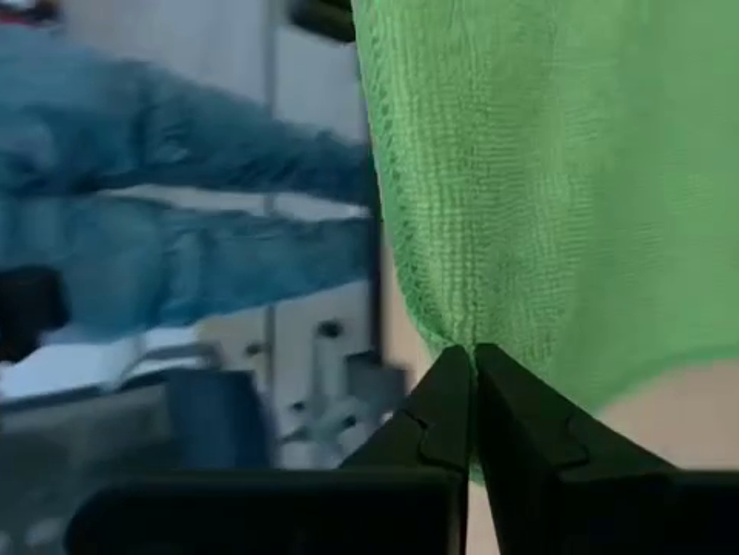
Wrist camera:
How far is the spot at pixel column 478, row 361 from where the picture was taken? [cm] Approximately 9.5 cm
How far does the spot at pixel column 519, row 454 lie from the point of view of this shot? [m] Approximately 0.068 m
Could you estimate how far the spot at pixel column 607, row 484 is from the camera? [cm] Approximately 4.4 cm
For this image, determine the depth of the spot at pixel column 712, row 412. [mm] Approximately 156 mm
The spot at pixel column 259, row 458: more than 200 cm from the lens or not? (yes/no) No
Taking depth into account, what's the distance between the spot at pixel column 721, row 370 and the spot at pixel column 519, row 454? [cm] Approximately 12.9 cm
